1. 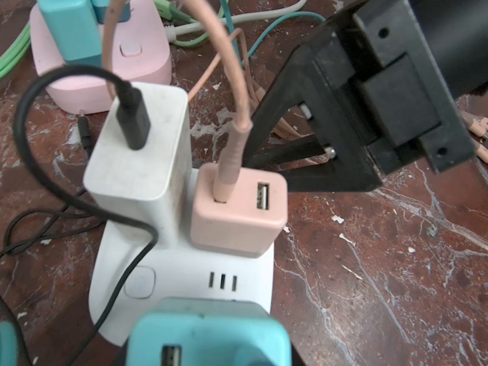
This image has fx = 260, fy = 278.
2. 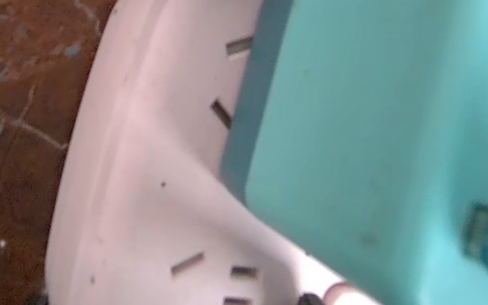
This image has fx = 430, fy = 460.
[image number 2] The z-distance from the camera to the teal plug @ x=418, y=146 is 4.8 centimetres.
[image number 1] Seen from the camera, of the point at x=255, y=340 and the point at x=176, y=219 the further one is the point at x=176, y=219.
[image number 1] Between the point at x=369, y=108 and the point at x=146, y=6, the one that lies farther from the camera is the point at x=146, y=6.
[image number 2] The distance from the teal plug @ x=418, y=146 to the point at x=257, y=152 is 3.0 centimetres.
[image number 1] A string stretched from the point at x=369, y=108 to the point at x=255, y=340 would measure 9.8 centimetres.
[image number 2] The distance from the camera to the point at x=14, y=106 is 9.0 centimetres.
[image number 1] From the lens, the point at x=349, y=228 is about 20.6 centimetres away.
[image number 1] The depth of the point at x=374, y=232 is 20.8 centimetres.
